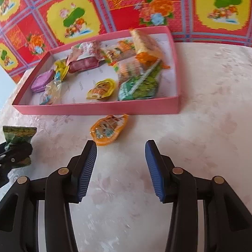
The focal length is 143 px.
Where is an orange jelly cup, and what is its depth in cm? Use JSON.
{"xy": [109, 129], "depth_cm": 14.6}
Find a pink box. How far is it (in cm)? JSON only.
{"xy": [98, 108], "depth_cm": 16.1}
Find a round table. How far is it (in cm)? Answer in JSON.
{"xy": [226, 125], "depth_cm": 12.6}
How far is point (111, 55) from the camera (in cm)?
21.8
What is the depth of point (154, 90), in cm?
13.5
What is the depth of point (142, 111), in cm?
15.5
